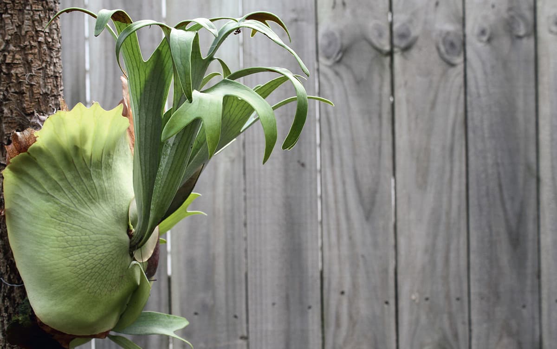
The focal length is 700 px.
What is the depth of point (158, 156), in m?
0.924
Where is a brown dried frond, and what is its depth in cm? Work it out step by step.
Location: (127, 111)
Opposite edges: (122, 76), (132, 153)
Size in the image = √((132 − 122)² + (153 − 76)²) = 78 px
True size ≈ 11.0 cm
Distance from the camera = focal length × true size / size in the image = 700 × 11.0 / 78 = 98.7 cm
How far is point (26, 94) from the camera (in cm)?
103.6
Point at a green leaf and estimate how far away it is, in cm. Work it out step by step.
Location: (73, 220)
Opposite edges: (73, 108), (75, 334)
Size in the image = √((75 − 73)² + (334 − 108)²) = 226 px
True size ≈ 29.5 cm
Distance from the camera = focal length × true size / size in the image = 700 × 29.5 / 226 = 91.4 cm
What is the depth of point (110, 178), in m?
0.961
